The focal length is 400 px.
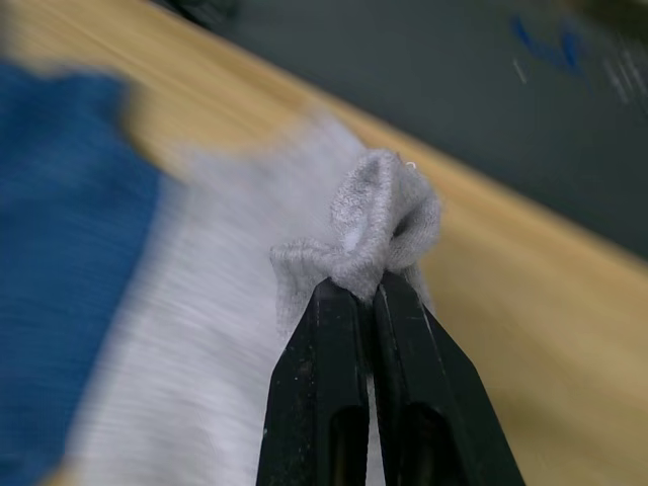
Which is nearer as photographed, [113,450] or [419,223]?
[419,223]

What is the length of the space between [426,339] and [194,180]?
131 mm

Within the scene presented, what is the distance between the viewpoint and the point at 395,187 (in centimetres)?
9.4

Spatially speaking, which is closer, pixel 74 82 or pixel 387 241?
pixel 387 241

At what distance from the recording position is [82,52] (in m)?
0.185

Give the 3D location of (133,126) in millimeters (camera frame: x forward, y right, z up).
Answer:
(175, -86, 51)

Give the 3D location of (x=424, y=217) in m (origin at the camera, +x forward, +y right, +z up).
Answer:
(0.099, 0.024, 0.006)

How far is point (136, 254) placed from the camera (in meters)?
0.160

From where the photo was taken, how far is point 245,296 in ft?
0.518

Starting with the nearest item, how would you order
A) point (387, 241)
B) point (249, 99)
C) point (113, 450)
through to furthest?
point (387, 241) → point (113, 450) → point (249, 99)

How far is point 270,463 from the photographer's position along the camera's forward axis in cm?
5.5

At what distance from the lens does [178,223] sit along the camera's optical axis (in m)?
0.165

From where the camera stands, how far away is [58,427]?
0.494 ft

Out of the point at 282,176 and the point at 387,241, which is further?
the point at 282,176

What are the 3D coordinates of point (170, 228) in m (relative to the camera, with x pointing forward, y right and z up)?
(0.164, -0.065, 0.005)

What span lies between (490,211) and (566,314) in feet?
0.162

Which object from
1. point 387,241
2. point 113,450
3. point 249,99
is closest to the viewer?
point 387,241

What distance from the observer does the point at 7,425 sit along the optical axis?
150mm

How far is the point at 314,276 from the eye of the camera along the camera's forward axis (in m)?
0.097

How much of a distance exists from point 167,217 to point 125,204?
1.8 centimetres

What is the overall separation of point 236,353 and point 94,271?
67mm

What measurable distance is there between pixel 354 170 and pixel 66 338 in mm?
136

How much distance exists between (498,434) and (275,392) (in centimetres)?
3.4
